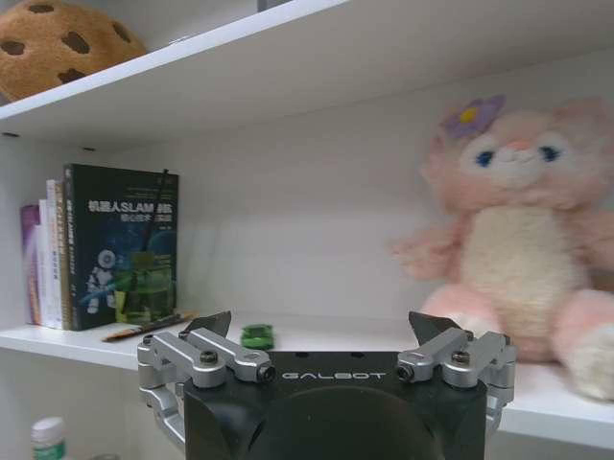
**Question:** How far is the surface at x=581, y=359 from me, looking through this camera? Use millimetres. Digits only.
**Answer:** 273

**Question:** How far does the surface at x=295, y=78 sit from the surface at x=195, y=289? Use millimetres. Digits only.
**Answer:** 433

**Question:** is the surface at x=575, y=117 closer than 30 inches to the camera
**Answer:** Yes.

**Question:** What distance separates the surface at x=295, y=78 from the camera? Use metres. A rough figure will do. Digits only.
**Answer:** 0.46

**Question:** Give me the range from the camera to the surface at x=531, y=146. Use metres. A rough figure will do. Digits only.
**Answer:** 0.35

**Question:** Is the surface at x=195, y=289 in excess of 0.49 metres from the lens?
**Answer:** Yes.

